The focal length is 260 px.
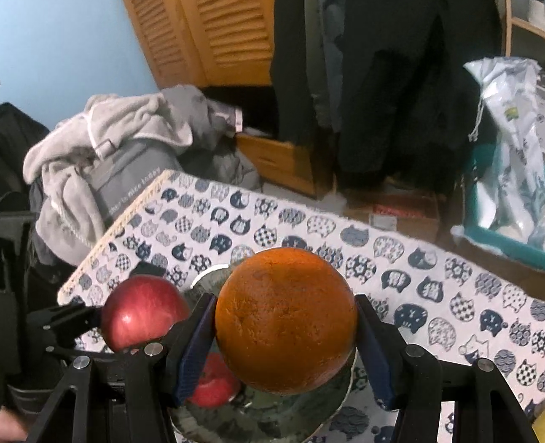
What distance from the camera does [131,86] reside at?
91.9cm

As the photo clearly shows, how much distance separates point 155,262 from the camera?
1.409 feet

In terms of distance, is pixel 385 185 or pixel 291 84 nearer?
pixel 291 84

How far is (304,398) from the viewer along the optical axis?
23.7 cm

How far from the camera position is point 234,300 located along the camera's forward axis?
3.72 inches

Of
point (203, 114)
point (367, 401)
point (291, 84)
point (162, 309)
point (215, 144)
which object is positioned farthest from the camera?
point (215, 144)

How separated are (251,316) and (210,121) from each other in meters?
0.804

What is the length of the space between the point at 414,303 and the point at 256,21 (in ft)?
2.289

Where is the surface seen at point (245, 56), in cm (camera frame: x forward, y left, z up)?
(63.7, 8.0, 47.3)

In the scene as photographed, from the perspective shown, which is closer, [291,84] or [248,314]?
[248,314]

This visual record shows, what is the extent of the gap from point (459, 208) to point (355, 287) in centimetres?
32.1

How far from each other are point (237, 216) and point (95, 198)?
338 millimetres

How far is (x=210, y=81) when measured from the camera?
79.8cm

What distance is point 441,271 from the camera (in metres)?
0.273

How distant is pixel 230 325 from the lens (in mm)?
91

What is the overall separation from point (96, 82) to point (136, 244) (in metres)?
0.841

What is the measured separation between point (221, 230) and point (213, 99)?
0.698 metres

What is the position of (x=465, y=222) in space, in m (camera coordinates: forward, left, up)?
(0.385, -0.354, 0.003)

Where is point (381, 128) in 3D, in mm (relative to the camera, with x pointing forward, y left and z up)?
(456, -212, 186)

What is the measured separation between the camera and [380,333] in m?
0.080

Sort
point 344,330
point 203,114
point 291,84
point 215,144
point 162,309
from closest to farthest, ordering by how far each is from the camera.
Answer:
point 344,330 → point 162,309 → point 291,84 → point 203,114 → point 215,144

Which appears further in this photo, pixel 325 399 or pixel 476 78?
pixel 476 78

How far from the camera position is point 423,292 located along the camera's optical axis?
0.265 m
